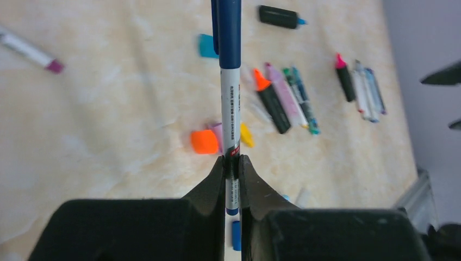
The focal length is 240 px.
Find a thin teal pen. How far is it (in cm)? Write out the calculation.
Position in the image: (314, 130)
Endpoints: (293, 66), (315, 134)
Apparent size = √((315 - 293)² + (134 - 66)²) = 71 px
True size ≈ 11.6 cm
Distance = focal length · true size / apparent size = 240 · 11.6 / 71 = 39.2 cm
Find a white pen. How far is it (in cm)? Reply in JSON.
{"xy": [12, 42], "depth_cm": 17.7}
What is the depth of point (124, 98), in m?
0.227
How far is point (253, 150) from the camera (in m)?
0.315
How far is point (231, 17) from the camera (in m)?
0.098
